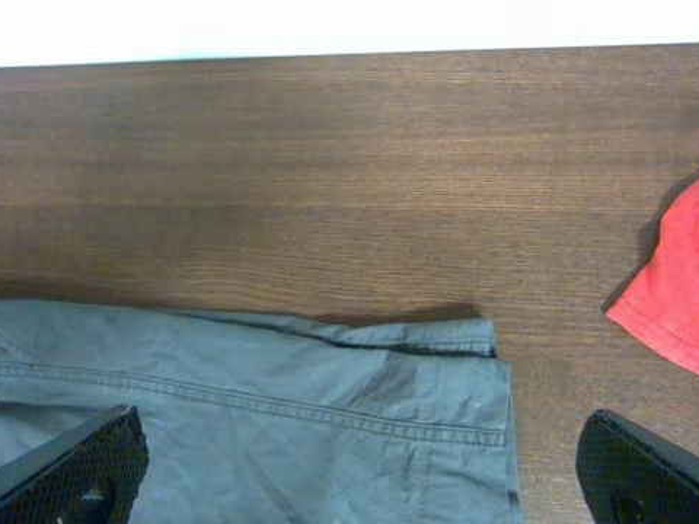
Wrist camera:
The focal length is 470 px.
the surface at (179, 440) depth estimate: 0.326 meters
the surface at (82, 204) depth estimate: 0.405 meters
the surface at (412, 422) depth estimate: 0.305 meters
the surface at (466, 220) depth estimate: 0.347 meters
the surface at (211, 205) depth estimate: 0.385 meters
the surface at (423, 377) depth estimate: 0.309 meters
